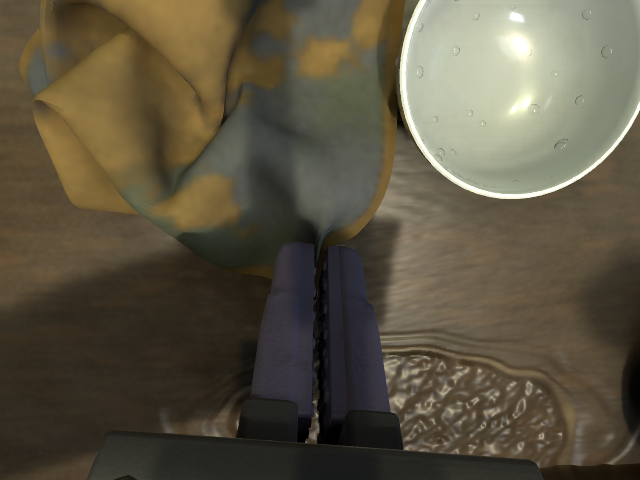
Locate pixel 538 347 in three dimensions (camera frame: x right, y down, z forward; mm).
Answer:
(86, 42, 166)

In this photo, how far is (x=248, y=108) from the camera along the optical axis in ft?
0.39

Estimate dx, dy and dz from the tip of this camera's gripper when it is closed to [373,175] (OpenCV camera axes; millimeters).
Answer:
(16, -26, -7)

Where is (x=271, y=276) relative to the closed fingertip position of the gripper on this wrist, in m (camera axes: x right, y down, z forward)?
(-0.015, 0.005, 0.012)

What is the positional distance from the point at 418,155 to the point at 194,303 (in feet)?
0.31

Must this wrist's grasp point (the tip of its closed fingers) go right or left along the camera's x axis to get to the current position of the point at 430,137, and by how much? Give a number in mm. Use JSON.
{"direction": "right", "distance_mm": 35}

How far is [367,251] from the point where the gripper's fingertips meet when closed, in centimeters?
2.8

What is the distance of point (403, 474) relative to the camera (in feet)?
0.21

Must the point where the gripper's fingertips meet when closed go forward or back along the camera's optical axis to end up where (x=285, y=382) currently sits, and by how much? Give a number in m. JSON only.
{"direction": "back", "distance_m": 0.045}

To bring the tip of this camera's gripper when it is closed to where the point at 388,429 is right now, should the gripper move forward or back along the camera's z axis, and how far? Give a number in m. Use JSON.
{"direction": "back", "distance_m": 0.051}

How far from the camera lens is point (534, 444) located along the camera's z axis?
0.586ft

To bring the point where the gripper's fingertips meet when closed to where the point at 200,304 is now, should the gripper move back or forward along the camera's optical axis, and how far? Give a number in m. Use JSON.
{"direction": "forward", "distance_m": 0.024}

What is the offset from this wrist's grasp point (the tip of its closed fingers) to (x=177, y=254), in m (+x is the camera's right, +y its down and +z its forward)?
(-0.049, -0.002, 0.019)

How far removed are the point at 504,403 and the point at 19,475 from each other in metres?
0.20

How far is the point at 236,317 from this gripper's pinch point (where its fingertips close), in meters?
0.04

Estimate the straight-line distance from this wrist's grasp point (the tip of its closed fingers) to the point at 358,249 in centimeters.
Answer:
2.6

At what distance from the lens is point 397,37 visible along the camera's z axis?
131 mm

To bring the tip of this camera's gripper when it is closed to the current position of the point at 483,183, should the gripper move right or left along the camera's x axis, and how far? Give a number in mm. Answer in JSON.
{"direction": "right", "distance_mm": 48}

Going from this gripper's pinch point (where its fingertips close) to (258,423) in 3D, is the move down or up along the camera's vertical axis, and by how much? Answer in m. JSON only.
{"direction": "down", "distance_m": 0.025}

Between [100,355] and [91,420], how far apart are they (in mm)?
29
